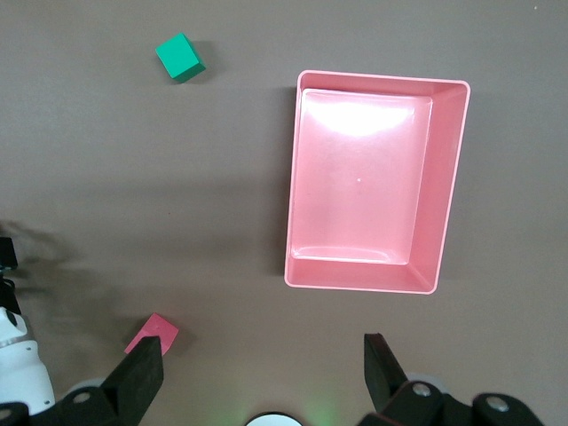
Operator: what is distance between pixel [229, 117] and pixel [175, 321]
[A] 24.9 cm [B] 40.2 cm [C] 64.7 cm [D] 15.4 cm
Robot: B
Operator: Range to pixel [203, 345]?
[A] 32.8 cm [B] 291.3 cm [C] 67.9 cm [D] 140.7 cm
Robot: C
Operator: Tell me how far into the scene pixel [229, 117] sits, measured from the camera.
[A] 57.6 cm [B] 40.7 cm
Robot: A
